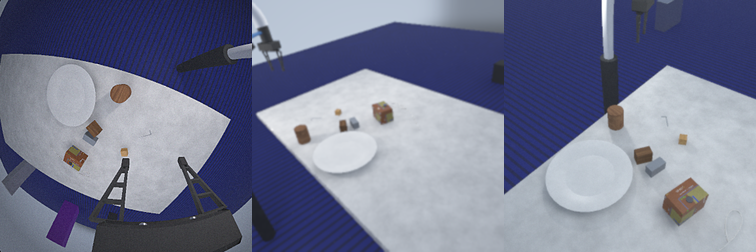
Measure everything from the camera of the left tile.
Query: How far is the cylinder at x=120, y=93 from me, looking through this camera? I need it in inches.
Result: ~14 in
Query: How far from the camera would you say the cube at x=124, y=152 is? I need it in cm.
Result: ~49 cm
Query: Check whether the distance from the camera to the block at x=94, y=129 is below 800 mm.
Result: Yes
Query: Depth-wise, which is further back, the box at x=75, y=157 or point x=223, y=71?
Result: Point x=223, y=71
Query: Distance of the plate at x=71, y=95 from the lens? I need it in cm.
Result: ~46 cm
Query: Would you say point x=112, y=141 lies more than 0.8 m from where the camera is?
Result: No
